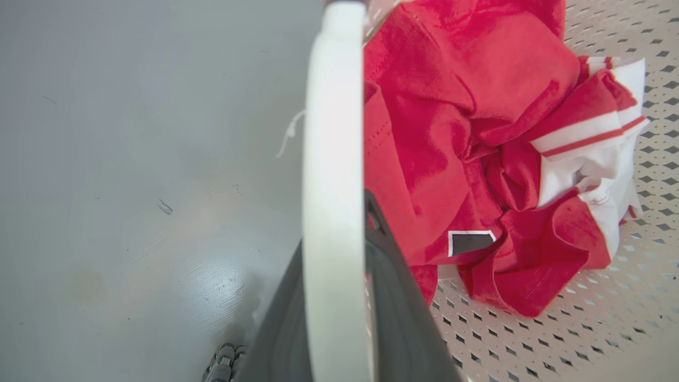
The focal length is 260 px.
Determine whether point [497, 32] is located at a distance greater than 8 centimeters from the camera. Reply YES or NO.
YES

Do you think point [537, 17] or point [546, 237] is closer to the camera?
Looks like point [537, 17].

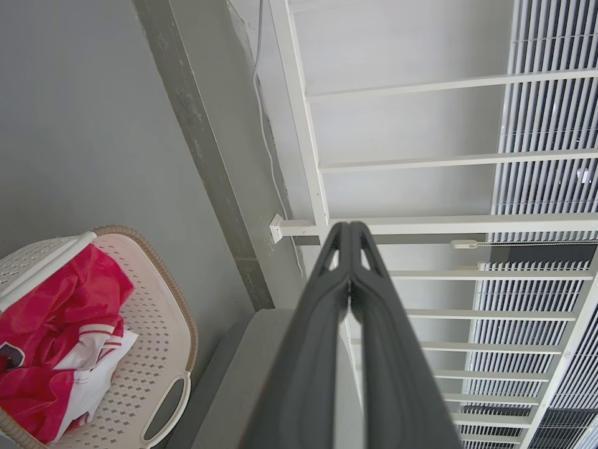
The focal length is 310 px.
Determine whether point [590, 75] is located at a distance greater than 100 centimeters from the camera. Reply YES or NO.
NO

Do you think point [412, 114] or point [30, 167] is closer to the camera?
Looks like point [30, 167].

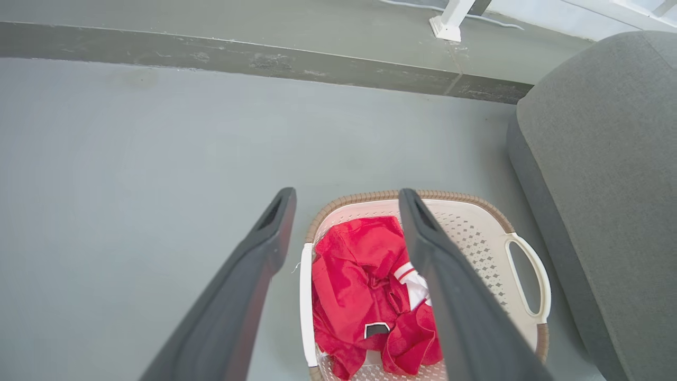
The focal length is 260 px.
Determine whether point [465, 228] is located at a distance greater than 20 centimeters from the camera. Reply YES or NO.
YES

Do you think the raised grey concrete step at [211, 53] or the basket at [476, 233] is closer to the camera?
Looks like the basket.

